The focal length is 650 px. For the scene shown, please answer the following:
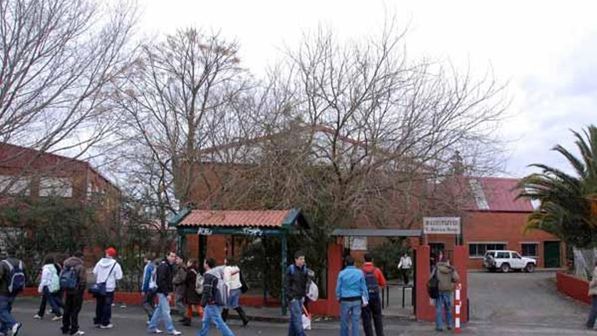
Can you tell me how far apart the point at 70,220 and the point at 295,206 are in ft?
27.0

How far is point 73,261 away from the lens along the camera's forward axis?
1333 cm

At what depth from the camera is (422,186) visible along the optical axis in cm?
1777

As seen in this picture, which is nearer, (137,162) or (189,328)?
(189,328)

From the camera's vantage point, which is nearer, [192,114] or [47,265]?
[47,265]

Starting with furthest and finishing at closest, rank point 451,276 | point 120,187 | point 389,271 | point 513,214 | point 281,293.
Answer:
point 513,214 → point 389,271 → point 120,187 → point 281,293 → point 451,276

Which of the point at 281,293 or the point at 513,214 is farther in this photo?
the point at 513,214

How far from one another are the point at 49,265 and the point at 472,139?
1093cm

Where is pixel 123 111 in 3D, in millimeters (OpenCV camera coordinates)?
(-7092, -2286, 26531)

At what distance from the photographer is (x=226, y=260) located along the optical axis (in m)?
15.7

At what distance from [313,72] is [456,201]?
5763mm

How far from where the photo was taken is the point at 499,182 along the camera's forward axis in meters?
30.9

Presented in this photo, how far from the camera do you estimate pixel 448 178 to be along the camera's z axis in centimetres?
1742

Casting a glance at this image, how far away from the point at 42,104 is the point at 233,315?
717cm

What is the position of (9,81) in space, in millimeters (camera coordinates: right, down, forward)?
(-6949, -2085, 15695)

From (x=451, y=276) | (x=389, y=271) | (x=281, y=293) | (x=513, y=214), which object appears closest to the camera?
(x=451, y=276)

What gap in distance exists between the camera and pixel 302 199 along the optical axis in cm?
1705

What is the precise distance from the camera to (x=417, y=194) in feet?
58.1

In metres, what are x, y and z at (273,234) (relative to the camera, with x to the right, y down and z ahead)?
(-0.63, 1.64, 16.11)

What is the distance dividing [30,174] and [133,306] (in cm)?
476

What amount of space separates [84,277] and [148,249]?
772 cm

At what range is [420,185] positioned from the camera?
17.7m

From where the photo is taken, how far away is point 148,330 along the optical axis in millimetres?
13594
